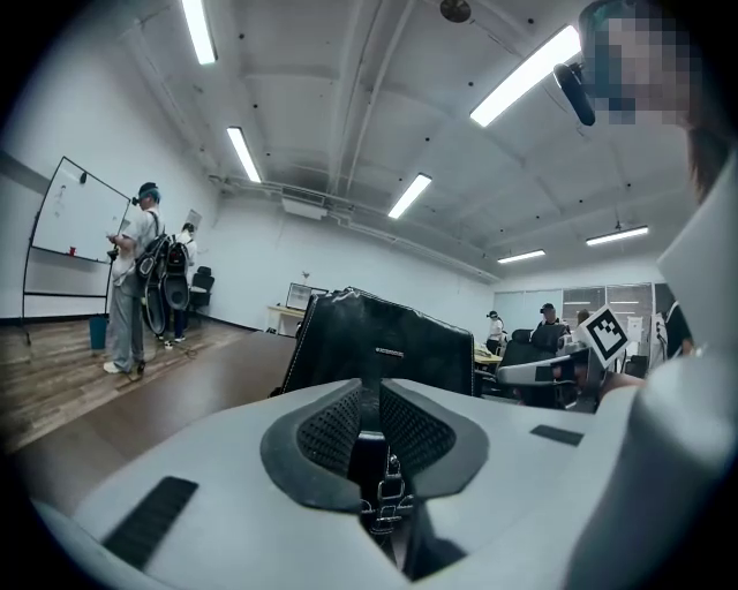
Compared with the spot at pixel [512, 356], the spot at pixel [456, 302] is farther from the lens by 333cm.
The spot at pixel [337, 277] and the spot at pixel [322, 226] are 133cm apart.
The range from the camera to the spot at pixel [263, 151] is 242cm.
